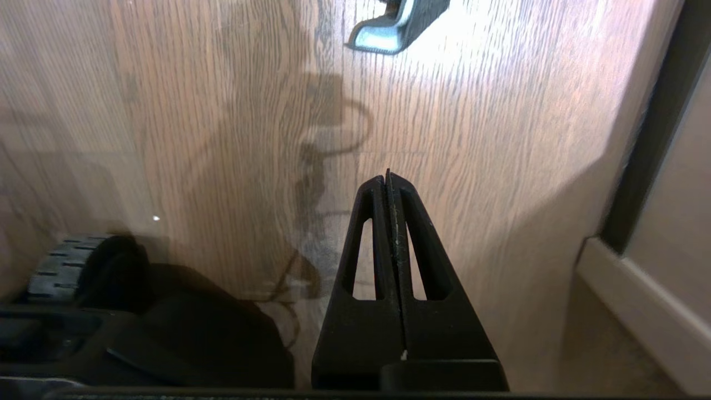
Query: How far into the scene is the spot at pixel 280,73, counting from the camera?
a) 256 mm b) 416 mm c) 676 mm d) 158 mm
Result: b
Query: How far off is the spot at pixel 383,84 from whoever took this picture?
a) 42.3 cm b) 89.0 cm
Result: a
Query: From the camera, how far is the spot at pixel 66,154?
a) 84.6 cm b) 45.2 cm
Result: b
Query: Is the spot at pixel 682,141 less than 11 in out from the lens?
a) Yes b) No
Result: b
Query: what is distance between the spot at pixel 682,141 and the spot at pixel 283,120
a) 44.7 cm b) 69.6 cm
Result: a
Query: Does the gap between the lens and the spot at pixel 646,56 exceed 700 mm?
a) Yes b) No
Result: b
